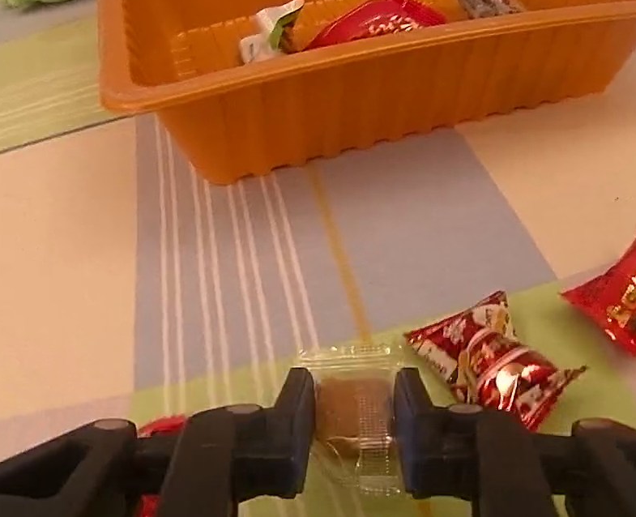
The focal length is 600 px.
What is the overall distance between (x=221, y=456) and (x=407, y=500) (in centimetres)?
8.3

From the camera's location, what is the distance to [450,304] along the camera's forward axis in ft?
0.65

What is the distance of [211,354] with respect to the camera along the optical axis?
0.19m

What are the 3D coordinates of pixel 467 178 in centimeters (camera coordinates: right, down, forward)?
(6.2, -3.3, 24.3)

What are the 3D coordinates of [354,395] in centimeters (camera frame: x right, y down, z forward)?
(0.8, 3.2, 13.8)

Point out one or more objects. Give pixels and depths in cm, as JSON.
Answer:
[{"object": "brown candy", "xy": [350, 412], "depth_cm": 13.7}, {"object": "orange tray", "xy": [373, 112], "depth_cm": 24.2}, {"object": "red foil candy", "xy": [631, 285], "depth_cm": 17.3}, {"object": "red-and-white twisted candy", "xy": [491, 362], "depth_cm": 16.1}]

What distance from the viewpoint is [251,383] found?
0.600ft

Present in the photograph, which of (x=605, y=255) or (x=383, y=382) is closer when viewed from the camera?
(x=383, y=382)

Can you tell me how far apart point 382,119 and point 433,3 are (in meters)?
0.16

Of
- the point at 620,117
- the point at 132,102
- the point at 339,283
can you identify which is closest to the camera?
the point at 132,102

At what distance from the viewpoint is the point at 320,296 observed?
8.11 inches

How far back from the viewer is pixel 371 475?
13.5cm

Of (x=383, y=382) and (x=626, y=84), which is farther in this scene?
(x=626, y=84)

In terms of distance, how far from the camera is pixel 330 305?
203 millimetres

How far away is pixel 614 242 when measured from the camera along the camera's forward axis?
0.687 feet

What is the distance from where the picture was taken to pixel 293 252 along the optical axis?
0.22 m

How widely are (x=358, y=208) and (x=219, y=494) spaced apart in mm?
171
